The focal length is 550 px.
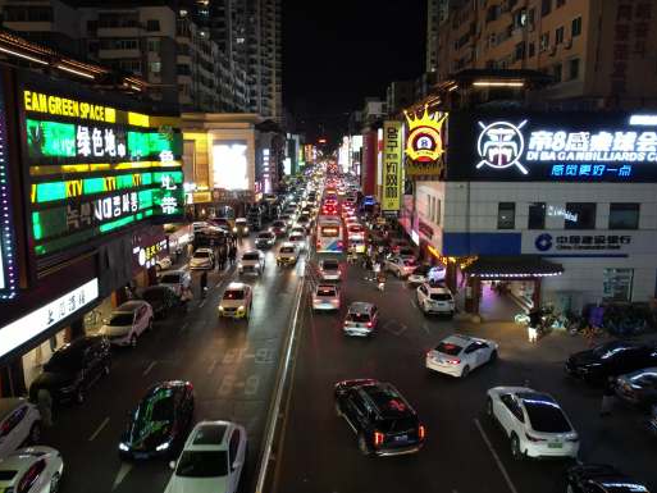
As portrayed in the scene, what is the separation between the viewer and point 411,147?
104ft

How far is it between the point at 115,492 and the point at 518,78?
28.0 metres

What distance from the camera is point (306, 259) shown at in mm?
50579

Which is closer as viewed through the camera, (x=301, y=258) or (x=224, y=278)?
(x=224, y=278)

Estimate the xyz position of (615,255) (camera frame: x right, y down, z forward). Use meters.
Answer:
(16.23, 0.51, 31.49)

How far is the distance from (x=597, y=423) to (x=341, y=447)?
9013 mm

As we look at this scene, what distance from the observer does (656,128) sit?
30946mm

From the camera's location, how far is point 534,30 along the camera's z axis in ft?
150

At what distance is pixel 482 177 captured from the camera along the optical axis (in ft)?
101

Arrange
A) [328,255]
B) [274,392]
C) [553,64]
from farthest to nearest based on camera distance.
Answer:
[328,255]
[553,64]
[274,392]

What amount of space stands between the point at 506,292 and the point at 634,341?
10657mm

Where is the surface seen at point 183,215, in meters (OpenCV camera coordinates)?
(-6.81, -1.44, 26.01)

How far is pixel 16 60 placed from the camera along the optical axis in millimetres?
20035

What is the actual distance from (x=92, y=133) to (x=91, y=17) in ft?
183

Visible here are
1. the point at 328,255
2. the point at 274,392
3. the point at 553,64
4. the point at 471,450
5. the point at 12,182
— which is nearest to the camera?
the point at 12,182

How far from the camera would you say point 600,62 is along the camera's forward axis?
1412 inches

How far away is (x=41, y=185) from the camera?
49.9 ft

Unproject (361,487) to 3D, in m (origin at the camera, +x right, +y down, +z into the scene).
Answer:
(0.89, 6.47, 14.90)

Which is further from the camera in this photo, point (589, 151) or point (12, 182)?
point (589, 151)

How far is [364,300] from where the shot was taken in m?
35.7

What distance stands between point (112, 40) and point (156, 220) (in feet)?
164

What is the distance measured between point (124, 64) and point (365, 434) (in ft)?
205

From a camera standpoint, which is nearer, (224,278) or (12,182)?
(12,182)
